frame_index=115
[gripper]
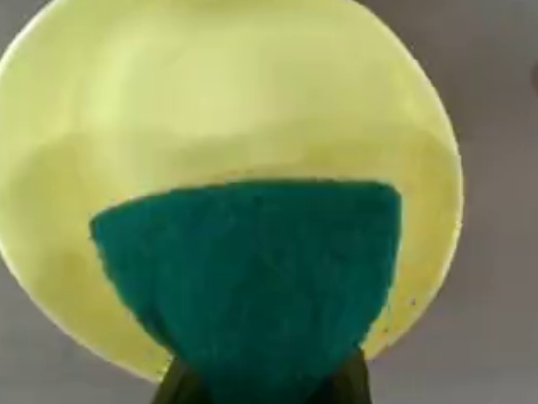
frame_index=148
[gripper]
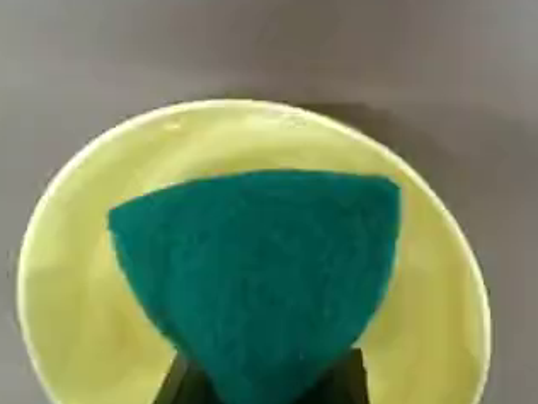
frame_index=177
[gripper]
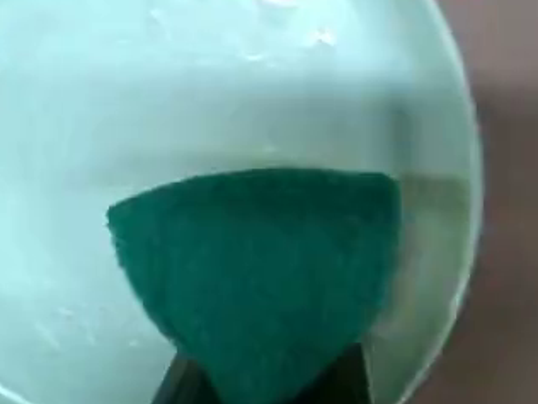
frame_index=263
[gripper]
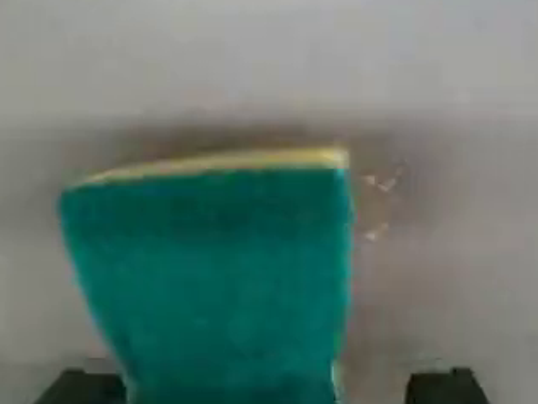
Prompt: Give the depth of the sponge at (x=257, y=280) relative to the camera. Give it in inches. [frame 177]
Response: 5

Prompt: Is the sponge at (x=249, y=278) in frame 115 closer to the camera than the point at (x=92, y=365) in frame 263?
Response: Yes.

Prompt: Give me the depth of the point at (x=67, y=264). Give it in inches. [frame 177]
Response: 7

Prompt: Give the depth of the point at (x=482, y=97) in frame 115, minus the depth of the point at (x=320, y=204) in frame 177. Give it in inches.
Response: 2

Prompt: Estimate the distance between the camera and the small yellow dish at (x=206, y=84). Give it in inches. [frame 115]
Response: 7

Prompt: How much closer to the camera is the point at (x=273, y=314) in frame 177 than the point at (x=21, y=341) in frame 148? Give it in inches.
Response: 4

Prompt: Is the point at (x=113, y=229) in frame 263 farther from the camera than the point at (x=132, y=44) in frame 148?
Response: No.

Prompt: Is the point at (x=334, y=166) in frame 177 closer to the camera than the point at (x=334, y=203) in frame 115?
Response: No.

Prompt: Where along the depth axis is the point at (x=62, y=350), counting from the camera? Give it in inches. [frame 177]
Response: 8

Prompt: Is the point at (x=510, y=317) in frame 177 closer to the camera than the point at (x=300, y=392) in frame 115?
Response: No.

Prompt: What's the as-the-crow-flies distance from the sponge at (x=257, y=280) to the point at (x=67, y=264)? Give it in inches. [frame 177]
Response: 3

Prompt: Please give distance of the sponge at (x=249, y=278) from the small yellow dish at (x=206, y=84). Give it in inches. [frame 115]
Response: 3

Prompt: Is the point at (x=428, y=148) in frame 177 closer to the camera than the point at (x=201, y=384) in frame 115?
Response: No.

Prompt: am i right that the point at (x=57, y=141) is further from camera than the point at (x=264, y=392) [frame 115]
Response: Yes.

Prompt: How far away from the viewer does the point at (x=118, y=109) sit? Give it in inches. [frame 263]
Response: 7

